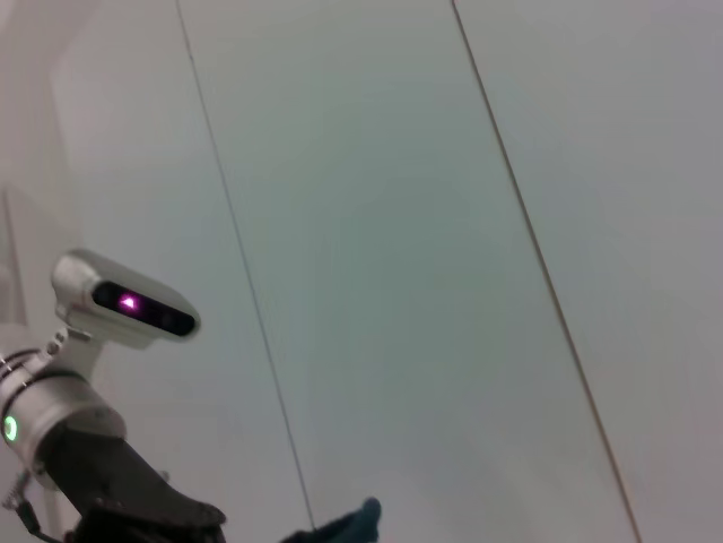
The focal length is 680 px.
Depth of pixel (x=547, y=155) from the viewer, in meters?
0.527 m, roughly.
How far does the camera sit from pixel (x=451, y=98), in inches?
Around 23.0 in.
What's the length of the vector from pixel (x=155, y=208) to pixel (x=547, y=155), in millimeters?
Somewhere around 605 mm.
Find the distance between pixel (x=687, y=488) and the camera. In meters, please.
Close to 0.474 m.
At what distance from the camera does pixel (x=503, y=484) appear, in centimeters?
The camera is 56.9 cm from pixel (x=503, y=484).
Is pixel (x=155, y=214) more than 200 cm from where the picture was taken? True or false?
false
